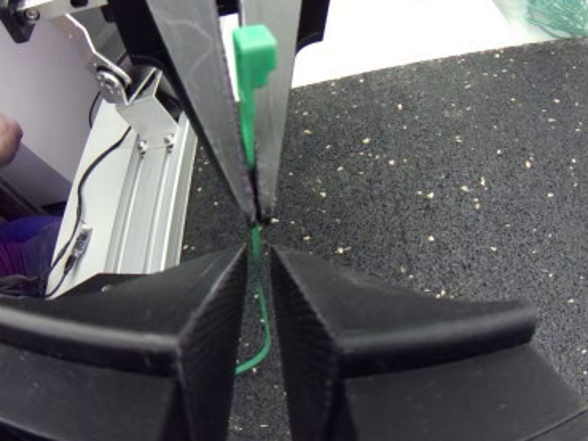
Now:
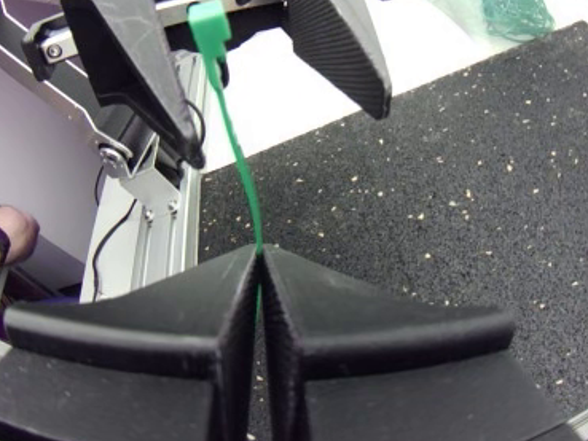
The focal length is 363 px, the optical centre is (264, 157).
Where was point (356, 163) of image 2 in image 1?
[370, 124]
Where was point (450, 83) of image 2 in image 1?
[479, 61]
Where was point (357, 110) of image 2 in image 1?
[379, 70]
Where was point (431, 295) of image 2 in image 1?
[428, 281]
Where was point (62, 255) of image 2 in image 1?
[47, 170]
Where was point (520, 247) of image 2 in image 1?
[525, 250]
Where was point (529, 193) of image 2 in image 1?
[543, 196]
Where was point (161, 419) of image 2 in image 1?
on the gripper
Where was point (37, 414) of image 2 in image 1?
on the gripper
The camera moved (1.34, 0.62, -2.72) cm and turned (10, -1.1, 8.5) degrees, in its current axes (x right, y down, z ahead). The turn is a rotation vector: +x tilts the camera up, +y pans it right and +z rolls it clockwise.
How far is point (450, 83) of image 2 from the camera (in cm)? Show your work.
In image 1: (479, 61)
Lens distortion: too large to triangulate
Depth ≈ 38.3 cm
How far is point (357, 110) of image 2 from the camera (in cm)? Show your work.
In image 1: (379, 70)
Lens distortion: too large to triangulate
Depth ≈ 43.8 cm
